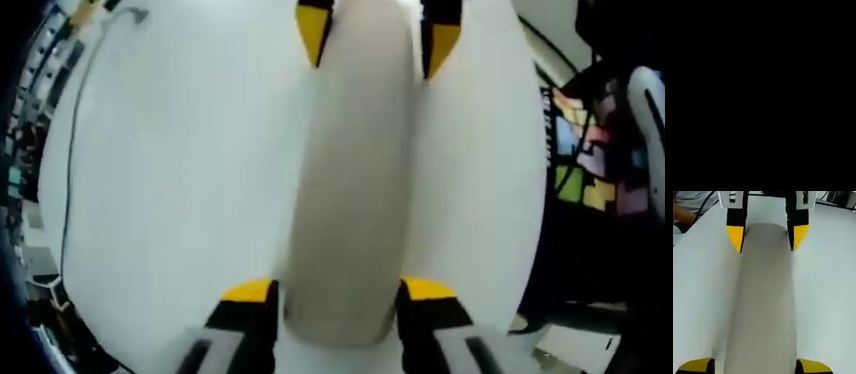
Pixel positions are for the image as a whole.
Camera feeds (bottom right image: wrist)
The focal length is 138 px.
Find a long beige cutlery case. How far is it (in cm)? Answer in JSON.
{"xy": [760, 325], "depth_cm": 10.2}
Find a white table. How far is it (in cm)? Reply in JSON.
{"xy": [855, 286], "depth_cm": 16.1}
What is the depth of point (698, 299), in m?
0.152
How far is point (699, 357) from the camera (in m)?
0.121
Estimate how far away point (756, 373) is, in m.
0.086
